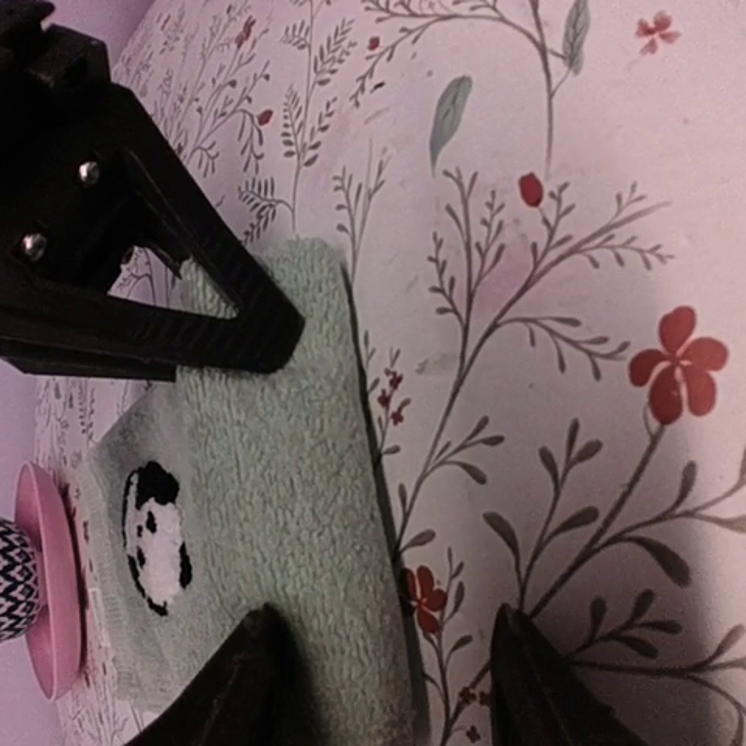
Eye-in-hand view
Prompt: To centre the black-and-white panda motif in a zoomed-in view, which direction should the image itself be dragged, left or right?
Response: Right

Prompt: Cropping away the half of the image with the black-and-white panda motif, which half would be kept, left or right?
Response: Right

